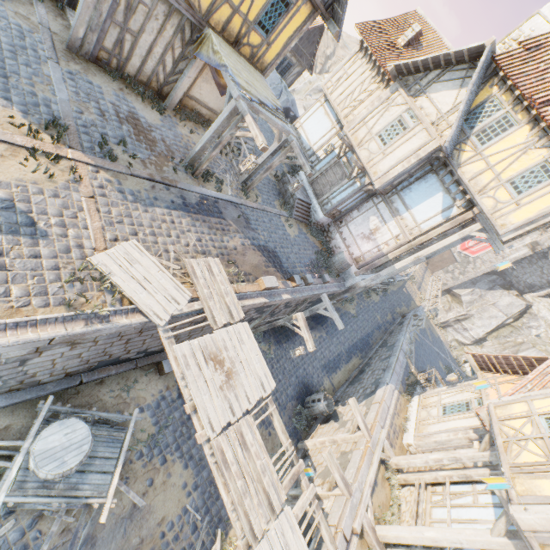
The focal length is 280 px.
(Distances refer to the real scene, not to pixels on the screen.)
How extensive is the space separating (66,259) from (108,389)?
4300mm

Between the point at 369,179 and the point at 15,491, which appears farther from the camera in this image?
the point at 369,179

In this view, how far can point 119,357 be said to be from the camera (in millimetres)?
7520

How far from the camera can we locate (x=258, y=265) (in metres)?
10.2

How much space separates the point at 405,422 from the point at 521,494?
25.0 feet

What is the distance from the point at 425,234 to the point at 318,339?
8106 mm

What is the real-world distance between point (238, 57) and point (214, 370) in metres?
10.4

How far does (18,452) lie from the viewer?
5680 millimetres

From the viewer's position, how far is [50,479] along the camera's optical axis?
5676 millimetres

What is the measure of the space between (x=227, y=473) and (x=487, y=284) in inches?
1939

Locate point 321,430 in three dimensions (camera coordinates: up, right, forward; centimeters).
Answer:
(-706, 212, 1245)

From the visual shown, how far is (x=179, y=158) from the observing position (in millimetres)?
9688

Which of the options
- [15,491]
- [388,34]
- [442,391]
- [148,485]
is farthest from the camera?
[388,34]

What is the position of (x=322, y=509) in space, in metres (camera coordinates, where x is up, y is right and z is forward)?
(-6.85, 1.39, 8.04)

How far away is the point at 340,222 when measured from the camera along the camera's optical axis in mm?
15656

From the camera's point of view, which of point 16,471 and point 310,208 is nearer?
point 16,471

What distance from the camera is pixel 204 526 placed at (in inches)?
312

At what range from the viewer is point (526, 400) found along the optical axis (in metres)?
8.02

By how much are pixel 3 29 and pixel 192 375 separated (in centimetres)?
973

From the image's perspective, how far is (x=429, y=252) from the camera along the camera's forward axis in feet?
42.4

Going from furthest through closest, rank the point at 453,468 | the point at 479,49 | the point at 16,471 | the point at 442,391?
the point at 442,391 > the point at 479,49 > the point at 453,468 > the point at 16,471

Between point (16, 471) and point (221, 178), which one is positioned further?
point (221, 178)

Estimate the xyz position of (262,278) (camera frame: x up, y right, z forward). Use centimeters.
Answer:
(-10, -42, 930)
